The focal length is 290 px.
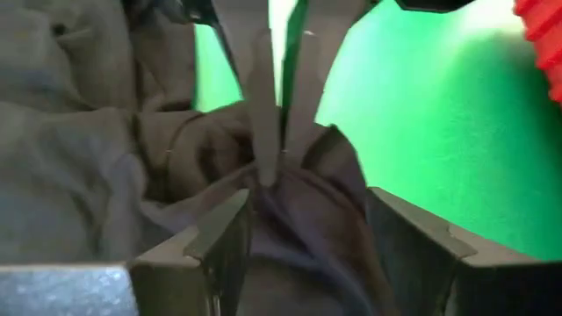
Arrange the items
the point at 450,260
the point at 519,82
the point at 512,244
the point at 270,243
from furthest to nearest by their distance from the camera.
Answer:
1. the point at 519,82
2. the point at 512,244
3. the point at 270,243
4. the point at 450,260

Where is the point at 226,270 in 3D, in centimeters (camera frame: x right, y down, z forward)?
(-1.4, 2.9, 7.3)

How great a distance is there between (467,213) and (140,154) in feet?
0.72

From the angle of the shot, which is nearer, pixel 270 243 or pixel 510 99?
pixel 270 243

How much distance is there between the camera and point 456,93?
247mm

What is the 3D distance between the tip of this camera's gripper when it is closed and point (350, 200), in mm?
42

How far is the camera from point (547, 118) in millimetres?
244

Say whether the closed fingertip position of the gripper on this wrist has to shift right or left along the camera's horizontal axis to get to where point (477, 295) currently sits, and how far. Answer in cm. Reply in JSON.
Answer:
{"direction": "right", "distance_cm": 2.7}

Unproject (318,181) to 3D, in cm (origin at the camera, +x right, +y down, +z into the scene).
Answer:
(2.0, 1.1, 14.2)

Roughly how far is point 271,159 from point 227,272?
50 mm

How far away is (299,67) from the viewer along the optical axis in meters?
0.10

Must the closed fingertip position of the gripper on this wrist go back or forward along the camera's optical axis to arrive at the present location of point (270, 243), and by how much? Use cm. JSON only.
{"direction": "forward", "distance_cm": 3.5}

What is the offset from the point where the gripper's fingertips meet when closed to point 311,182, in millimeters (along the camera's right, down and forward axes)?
(5, -7, 33)

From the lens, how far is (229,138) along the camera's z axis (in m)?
0.17

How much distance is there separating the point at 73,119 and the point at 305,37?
5.87 inches

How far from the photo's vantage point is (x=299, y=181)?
0.14 metres

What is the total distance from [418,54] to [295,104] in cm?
21.6

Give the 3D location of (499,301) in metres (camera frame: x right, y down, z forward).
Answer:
(0.038, 0.025, 0.049)

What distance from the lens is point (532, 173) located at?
0.718ft

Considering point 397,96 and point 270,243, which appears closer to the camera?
point 270,243

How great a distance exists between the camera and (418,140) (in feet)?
0.73

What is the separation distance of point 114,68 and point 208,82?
66 mm

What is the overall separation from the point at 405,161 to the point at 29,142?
245 mm

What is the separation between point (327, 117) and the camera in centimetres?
22.3

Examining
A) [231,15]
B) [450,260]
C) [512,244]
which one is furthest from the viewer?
[512,244]

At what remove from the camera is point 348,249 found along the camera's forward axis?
0.14 meters

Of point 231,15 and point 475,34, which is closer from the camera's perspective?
point 231,15
